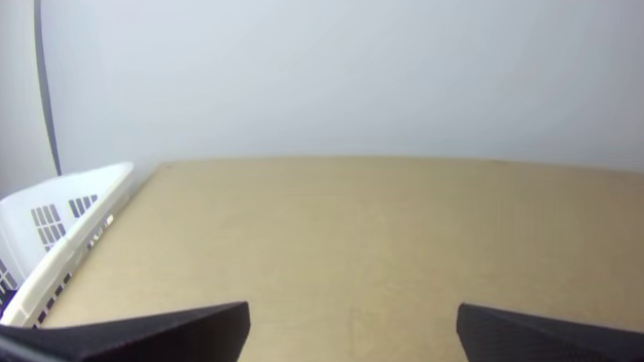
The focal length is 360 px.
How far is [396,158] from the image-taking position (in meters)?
0.580

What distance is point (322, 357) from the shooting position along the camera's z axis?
23.1 centimetres

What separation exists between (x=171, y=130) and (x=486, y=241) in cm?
61.6

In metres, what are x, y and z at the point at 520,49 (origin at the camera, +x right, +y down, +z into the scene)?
(0.394, -0.281, 0.610)

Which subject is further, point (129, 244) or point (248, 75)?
point (248, 75)

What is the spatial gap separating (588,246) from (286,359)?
379 millimetres

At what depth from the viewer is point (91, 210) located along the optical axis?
0.375 meters

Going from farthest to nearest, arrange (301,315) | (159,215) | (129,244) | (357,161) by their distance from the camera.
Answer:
1. (357,161)
2. (159,215)
3. (129,244)
4. (301,315)

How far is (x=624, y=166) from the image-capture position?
0.703 meters

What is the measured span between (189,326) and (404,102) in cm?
65.0

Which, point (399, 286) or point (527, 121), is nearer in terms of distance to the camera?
point (399, 286)

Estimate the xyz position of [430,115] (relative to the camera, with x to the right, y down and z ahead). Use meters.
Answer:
(0.212, -0.133, 0.674)

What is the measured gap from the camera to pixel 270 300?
28.5cm

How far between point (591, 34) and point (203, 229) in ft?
2.802

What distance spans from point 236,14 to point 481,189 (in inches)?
20.49

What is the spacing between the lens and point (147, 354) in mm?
55

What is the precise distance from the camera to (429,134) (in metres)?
0.690

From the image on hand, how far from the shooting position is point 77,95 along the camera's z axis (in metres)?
0.648

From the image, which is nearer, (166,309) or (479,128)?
(166,309)

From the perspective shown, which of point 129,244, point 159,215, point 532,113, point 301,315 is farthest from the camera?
point 532,113

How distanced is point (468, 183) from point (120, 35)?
0.710m

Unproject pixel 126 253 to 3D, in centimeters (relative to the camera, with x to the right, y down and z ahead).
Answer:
(-21.7, 7.3, 34.3)

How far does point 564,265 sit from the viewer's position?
312 millimetres
